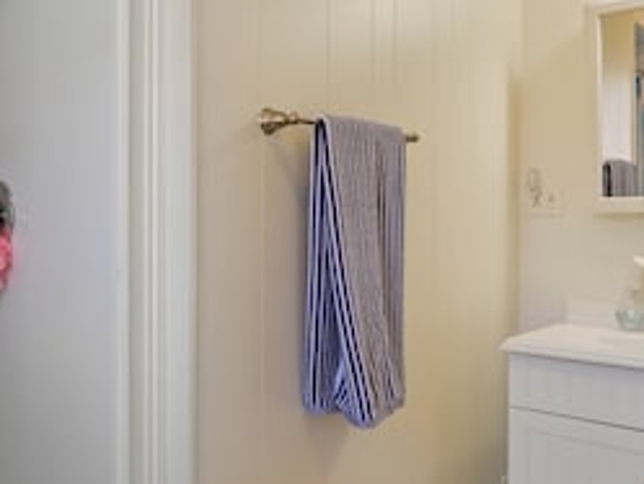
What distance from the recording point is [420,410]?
2.03 m

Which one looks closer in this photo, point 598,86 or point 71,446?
point 71,446

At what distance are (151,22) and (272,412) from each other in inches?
32.5

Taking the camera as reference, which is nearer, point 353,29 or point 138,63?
point 138,63

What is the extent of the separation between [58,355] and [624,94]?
175cm

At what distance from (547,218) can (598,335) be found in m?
0.42

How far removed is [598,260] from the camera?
7.75ft

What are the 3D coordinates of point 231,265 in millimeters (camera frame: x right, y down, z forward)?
(-186, 44, 1439)

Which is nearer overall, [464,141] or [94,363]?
[94,363]

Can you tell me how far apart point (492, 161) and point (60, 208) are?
1.39 m

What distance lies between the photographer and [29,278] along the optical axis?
1556 mm

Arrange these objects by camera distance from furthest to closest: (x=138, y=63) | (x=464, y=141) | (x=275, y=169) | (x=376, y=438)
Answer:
(x=464, y=141) → (x=376, y=438) → (x=275, y=169) → (x=138, y=63)

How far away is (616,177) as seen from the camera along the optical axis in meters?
2.29

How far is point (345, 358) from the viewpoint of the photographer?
1550mm

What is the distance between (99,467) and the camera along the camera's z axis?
1405 millimetres

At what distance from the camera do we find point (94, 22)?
4.45 feet

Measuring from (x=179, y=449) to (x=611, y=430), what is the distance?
43.8 inches

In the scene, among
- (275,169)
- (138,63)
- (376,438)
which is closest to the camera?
(138,63)

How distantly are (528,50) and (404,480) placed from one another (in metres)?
1.40

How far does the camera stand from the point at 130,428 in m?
1.34

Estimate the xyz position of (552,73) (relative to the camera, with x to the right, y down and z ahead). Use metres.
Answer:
(0.71, -0.54, 2.42)

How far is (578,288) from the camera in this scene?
2.40 m

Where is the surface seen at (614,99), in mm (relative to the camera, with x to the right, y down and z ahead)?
(837, -425, 2278)
